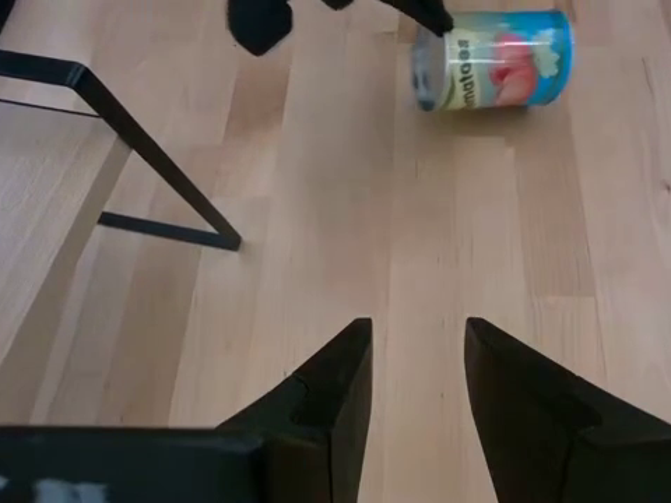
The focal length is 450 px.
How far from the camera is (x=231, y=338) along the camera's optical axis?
12.53 inches

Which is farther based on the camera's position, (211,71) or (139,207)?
(211,71)

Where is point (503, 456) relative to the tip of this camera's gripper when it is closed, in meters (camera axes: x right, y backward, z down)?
(0.011, 0.030, 0.017)

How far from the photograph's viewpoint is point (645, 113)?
34.2 centimetres

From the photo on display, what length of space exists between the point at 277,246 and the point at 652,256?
268mm

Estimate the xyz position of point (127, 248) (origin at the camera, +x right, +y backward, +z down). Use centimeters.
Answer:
(-15.7, -35.7, -0.3)

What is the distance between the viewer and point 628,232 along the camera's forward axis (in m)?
0.307

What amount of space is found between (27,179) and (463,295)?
0.250 meters

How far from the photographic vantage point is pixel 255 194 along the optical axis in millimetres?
361

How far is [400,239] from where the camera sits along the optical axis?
1.082 feet

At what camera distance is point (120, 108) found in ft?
0.657

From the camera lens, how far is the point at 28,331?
0.591 ft

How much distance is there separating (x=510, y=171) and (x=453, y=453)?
0.208m

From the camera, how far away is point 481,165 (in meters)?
0.344

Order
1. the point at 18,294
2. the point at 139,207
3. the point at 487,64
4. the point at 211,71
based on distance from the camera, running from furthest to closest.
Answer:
the point at 211,71, the point at 139,207, the point at 487,64, the point at 18,294

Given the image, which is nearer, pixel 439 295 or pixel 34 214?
pixel 34 214

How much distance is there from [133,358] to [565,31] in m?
0.376

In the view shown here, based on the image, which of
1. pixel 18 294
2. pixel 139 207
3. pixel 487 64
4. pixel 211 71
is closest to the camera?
pixel 18 294

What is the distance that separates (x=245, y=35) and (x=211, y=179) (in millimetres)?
132

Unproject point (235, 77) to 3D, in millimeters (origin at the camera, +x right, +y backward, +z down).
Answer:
(-88, -411, -154)

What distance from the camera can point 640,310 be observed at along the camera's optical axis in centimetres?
28.6

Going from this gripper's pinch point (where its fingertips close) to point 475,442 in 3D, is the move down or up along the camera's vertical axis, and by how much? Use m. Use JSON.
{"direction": "down", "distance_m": 0.098}

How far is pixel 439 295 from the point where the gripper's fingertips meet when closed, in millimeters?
208

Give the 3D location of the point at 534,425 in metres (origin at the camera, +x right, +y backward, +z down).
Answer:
(0.030, -0.066, 0.027)

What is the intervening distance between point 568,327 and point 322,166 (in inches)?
8.51

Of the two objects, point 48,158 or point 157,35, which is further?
point 157,35

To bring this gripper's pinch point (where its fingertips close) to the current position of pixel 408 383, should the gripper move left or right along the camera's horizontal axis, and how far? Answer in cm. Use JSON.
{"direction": "right", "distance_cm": 2.8}
